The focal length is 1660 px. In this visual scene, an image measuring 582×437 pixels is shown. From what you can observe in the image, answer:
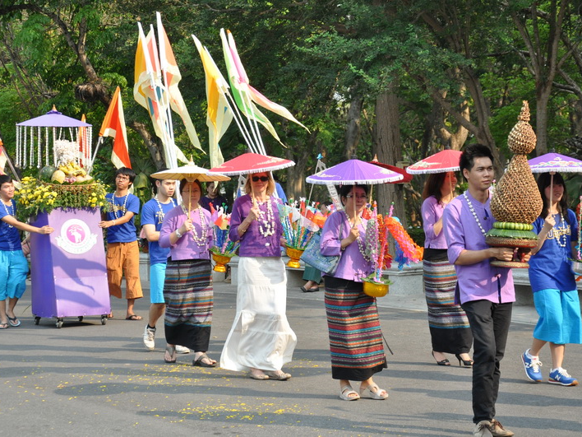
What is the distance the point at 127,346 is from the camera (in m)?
17.9

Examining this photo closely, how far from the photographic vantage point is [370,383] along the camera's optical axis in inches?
495

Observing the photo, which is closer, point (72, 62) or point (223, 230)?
point (223, 230)

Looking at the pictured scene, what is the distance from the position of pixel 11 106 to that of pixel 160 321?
2915cm

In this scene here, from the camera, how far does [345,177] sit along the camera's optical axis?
12.5 meters

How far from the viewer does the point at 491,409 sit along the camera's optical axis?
9973mm

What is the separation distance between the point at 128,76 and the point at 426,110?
1326 cm

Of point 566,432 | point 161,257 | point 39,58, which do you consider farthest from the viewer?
point 39,58

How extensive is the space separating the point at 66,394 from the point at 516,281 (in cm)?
1151

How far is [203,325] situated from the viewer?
50.7 feet

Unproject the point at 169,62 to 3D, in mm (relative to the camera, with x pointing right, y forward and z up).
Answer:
(-1393, 19057, 1795)

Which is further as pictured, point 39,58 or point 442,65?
point 39,58

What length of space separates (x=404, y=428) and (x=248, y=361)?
3695 millimetres

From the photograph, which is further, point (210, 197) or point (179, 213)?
point (210, 197)

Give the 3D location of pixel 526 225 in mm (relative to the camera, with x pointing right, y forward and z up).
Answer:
(1384, 9743, -43)

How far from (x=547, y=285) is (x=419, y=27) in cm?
1451

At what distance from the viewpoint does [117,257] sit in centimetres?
2229

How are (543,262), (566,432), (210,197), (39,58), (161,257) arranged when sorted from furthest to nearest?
(39,58) > (210,197) > (161,257) > (543,262) > (566,432)

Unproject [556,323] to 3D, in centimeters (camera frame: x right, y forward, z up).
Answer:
(214, 1341, -85)

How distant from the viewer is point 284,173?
6060 centimetres

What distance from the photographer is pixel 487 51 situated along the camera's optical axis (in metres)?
32.2

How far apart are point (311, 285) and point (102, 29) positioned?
41.6 feet

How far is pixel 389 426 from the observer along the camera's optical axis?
10856 millimetres
